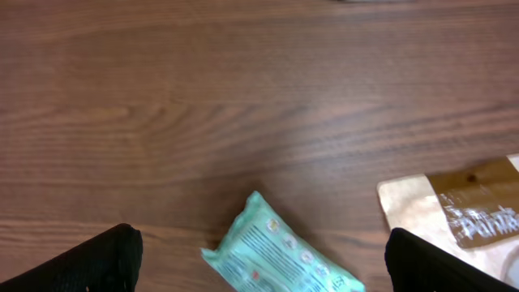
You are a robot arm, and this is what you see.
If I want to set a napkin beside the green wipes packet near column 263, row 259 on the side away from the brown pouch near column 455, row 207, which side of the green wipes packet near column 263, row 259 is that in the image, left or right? left
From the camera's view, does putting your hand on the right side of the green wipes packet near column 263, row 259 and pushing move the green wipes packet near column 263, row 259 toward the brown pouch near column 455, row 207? no
